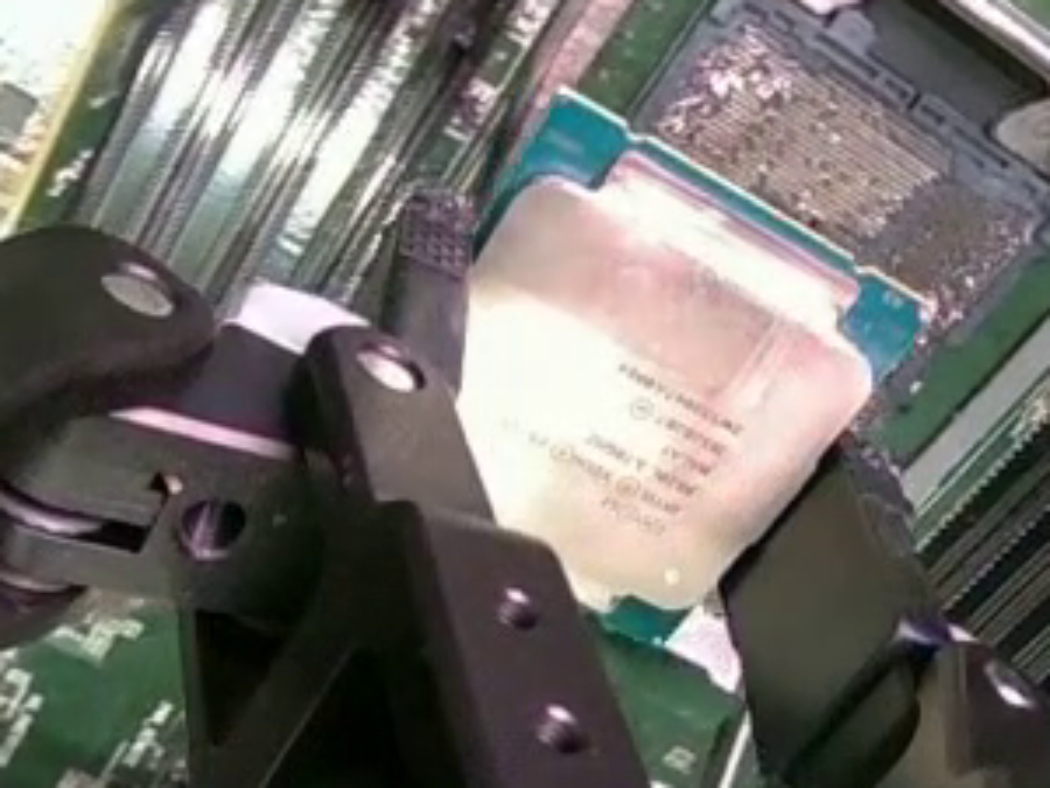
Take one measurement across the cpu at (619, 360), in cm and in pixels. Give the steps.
True size: about 4.2 cm
Edges: (477, 264), (801, 485)
Apparent size = sqrt((801 - 477)^2 + (485 - 264)^2) = 392 px
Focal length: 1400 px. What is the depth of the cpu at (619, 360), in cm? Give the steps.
Distance = focal length * true size / apparent size = 1400 * 4.2 / 392 = 15.0 cm
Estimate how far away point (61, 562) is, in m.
0.10
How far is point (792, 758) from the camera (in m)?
0.13
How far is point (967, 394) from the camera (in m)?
0.18
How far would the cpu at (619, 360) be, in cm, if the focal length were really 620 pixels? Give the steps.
Distance = focal length * true size / apparent size = 620 * 4.2 / 392 = 6.6 cm
